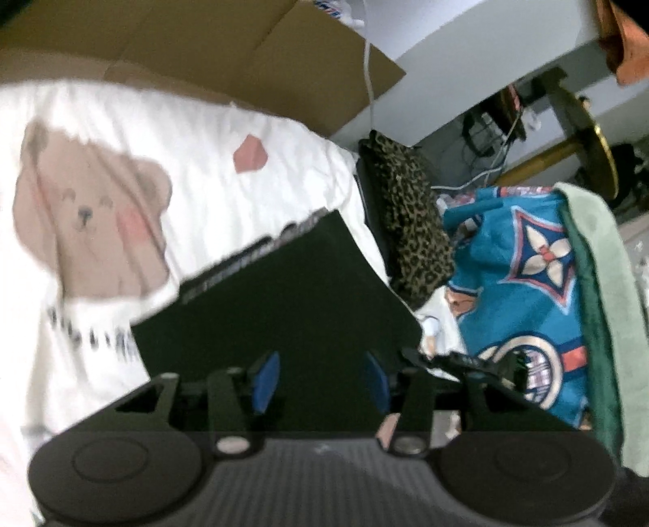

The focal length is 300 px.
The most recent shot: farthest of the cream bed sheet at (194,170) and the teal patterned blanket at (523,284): teal patterned blanket
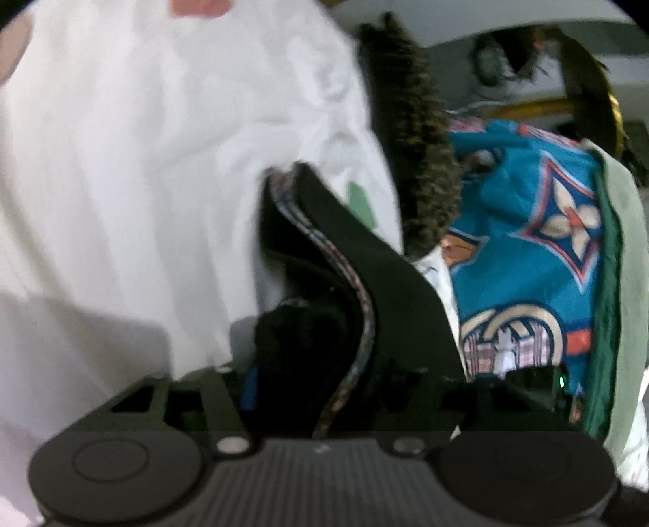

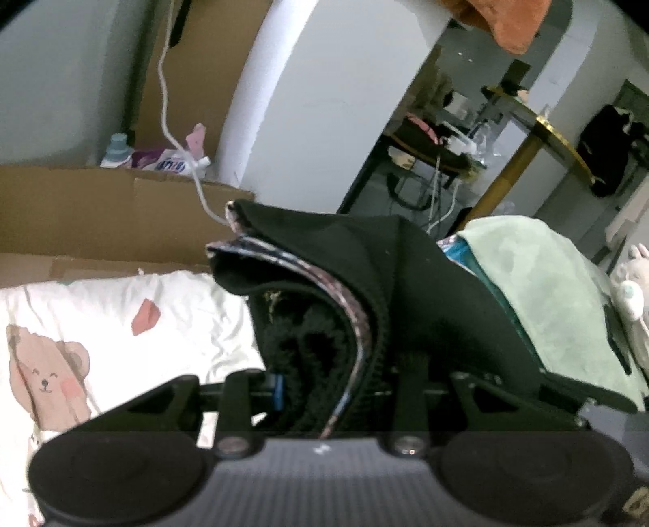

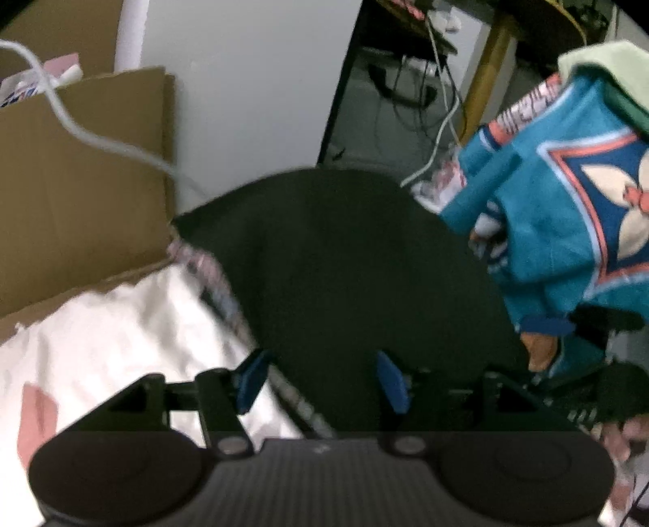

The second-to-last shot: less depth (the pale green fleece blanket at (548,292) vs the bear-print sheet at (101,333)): pale green fleece blanket
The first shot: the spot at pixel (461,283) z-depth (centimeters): 64.7
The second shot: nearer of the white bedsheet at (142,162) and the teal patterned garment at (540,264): white bedsheet
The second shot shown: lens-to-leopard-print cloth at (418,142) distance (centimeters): 28.5
